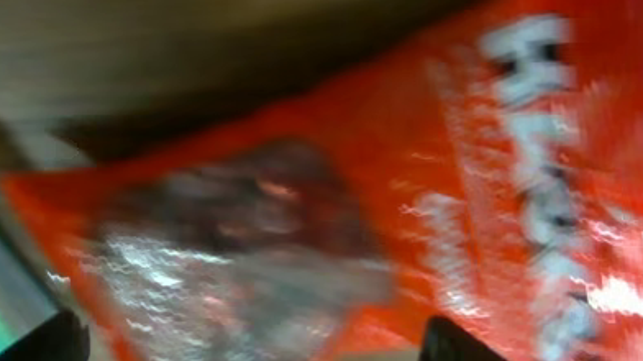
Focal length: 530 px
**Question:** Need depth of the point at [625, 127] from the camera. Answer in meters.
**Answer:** Around 0.119m.

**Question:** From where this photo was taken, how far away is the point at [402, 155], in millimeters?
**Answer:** Somewhere near 120mm.

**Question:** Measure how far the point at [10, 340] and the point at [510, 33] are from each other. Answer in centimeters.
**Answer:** I'd say 16.4cm.

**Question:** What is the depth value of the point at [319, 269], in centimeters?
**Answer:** 12.6cm, roughly.

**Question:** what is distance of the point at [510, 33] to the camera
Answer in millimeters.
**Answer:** 114mm, roughly.

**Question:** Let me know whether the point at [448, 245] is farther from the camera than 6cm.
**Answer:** yes

